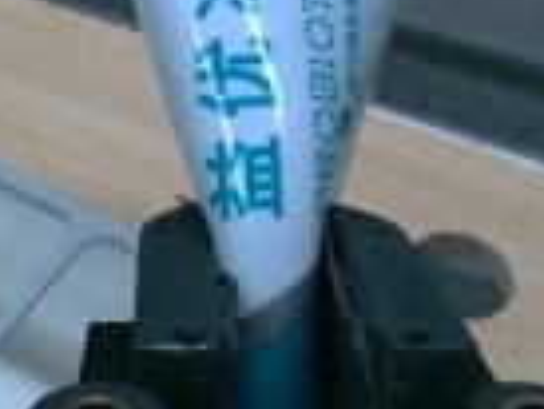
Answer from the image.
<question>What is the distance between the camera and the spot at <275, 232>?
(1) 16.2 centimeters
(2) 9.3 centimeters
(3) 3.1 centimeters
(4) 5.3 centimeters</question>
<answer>(2)</answer>
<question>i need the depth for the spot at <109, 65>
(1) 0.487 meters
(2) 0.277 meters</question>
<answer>(1)</answer>
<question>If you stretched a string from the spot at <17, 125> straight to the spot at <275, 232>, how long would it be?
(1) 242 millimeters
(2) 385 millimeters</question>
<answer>(2)</answer>
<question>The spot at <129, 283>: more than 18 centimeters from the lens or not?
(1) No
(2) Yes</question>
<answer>(2)</answer>
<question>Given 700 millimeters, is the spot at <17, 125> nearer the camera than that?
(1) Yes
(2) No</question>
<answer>(1)</answer>
